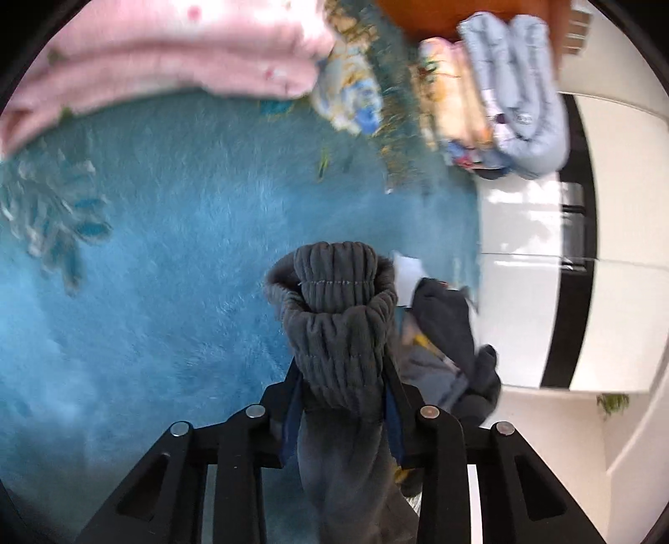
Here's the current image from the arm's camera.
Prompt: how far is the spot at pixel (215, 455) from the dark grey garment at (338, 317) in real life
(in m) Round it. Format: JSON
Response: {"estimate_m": 0.07}

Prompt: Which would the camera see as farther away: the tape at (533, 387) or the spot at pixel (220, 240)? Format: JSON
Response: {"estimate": null}

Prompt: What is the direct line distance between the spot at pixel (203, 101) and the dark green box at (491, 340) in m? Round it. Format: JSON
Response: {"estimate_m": null}

